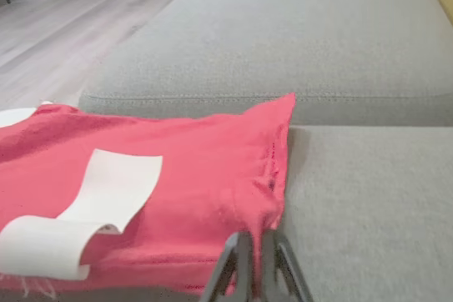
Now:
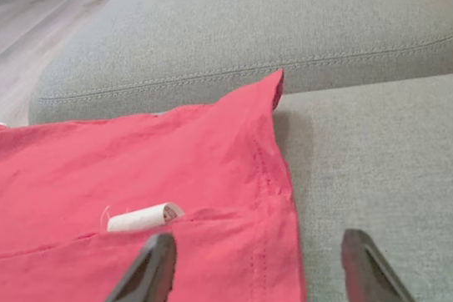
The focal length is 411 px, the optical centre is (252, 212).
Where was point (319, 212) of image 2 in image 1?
[319, 226]
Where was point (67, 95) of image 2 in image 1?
[115, 97]
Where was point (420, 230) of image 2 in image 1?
[392, 250]
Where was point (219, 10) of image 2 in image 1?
[258, 40]
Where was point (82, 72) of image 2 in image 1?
[131, 79]
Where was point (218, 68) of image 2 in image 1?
[251, 92]
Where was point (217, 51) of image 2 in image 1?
[252, 77]
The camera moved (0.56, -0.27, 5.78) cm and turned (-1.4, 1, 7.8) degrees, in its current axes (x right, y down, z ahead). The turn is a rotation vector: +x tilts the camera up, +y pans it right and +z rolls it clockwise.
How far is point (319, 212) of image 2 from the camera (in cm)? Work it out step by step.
Match in image 1: (319, 226)
Lens distortion: small
Corrected for the turn = (319, 226) rotated by (1.4, -1, -7.8) degrees = (312, 207)
Shift in x = 312 - 319 = -7 px, too small to triangulate
Estimated depth ~ 18.6 cm
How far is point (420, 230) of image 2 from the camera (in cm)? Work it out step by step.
Match in image 1: (392, 250)
Lens distortion: small
Corrected for the turn = (392, 250) rotated by (1.4, -1, -7.8) degrees = (387, 221)
Shift in x = 387 - 420 = -33 px
Pixels from centre = 387 - 252 = 135 px
Depth = (focal length * move right - pixels from centre * move ahead) / shift = (411 * 0.56 - 135 * 5.78) / (-33) = (230.16 - 780.3) / (-33) = -550.14 / (-33) = 16.7 cm
